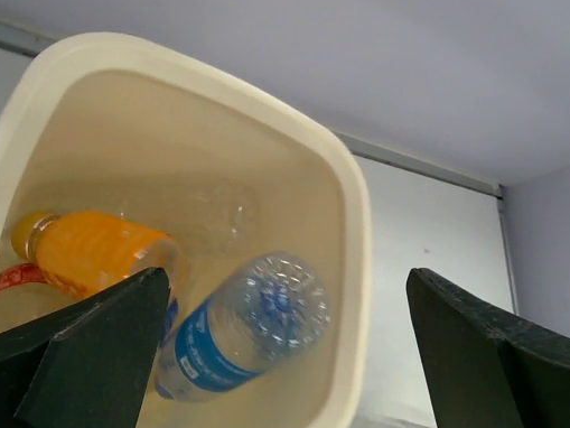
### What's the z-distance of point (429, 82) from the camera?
about 57.6 cm

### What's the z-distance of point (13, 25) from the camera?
about 47.0 cm

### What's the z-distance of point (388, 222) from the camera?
about 68.7 cm

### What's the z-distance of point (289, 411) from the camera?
about 25.0 cm

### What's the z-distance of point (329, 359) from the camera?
about 25.4 cm

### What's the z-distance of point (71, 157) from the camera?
about 31.5 cm

